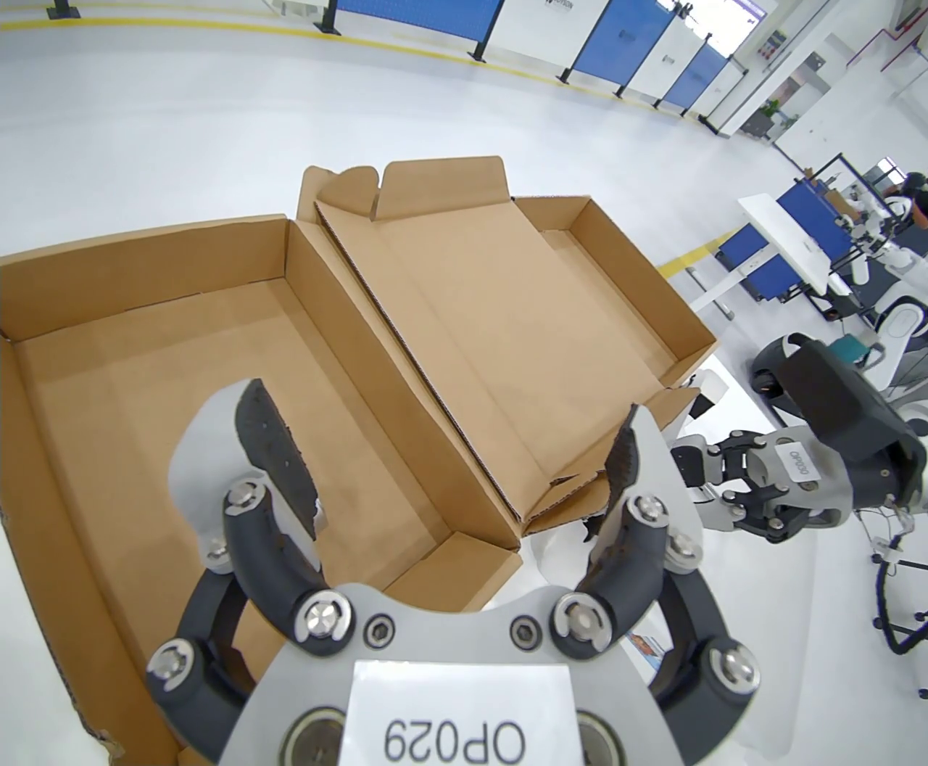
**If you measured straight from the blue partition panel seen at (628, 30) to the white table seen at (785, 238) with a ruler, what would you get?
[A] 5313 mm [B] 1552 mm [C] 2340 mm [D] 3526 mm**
[D] 3526 mm

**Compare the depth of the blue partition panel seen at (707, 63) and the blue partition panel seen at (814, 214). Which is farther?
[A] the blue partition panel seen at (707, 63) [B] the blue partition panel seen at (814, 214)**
[A] the blue partition panel seen at (707, 63)

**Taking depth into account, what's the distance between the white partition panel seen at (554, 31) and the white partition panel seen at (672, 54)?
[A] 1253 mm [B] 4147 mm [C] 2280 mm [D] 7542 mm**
[C] 2280 mm

